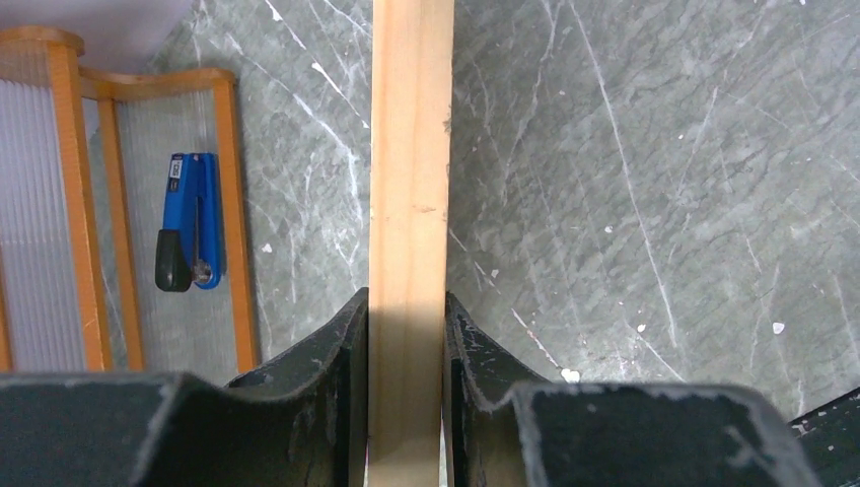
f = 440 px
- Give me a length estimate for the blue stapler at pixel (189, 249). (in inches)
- About 5.6 inches
